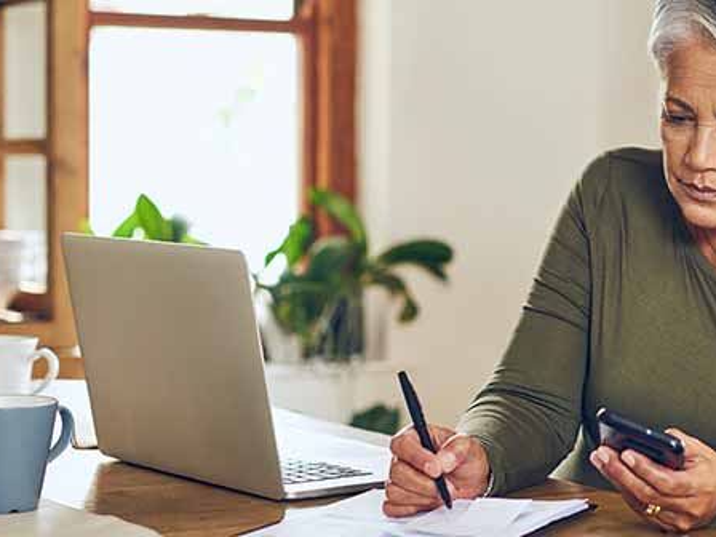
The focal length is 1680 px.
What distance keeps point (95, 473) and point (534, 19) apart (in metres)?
2.44

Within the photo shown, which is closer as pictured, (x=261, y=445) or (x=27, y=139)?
(x=261, y=445)

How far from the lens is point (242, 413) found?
172 cm

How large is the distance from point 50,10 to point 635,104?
147cm

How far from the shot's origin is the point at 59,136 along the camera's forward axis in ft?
10.8

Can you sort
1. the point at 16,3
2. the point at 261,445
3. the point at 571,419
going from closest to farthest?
the point at 261,445 → the point at 571,419 → the point at 16,3

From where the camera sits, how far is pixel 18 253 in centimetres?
333

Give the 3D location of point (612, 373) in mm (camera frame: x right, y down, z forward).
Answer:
(323, 133, 2115)

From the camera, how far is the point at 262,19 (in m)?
4.01

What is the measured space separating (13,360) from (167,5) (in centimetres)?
201

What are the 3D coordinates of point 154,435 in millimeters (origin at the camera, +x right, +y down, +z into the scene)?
(-224, 184, 1864)

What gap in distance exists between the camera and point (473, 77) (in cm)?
401

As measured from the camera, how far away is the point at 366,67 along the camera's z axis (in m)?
4.00

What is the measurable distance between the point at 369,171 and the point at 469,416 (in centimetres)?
202

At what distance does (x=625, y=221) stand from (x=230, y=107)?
1.98m

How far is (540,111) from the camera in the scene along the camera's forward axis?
408 cm

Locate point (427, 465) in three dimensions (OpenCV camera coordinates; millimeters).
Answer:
(69, 196, 1665)

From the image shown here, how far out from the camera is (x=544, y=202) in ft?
13.5

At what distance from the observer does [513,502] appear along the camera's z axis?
1.66 metres

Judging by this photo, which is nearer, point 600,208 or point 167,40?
point 600,208

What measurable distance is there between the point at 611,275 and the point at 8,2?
5.11 ft

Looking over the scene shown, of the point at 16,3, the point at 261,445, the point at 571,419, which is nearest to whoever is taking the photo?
the point at 261,445

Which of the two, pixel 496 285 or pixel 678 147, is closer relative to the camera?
pixel 678 147
